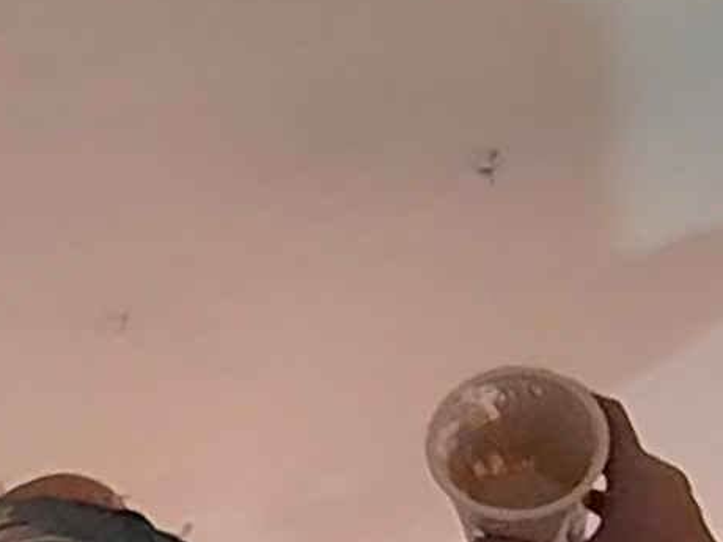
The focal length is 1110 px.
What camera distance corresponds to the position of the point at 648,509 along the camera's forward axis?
1.791 feet

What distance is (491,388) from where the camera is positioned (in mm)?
591

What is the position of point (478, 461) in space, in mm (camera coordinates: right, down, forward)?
(66, 108, 623)

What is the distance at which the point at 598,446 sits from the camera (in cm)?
55.3

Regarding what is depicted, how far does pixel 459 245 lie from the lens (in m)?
1.346

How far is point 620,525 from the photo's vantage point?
54.6cm

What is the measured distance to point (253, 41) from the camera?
2.261 ft

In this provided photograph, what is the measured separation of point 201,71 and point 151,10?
6.5 cm

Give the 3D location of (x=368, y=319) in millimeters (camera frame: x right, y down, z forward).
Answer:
(11, 70, 1581)

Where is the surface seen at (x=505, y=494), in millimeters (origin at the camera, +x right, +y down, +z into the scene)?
(82, 127, 621)

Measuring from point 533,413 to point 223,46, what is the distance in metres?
0.286

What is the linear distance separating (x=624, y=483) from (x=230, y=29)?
346 millimetres

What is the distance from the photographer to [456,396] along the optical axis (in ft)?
1.918

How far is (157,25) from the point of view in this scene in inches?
25.62

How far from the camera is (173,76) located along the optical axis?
69.2 centimetres
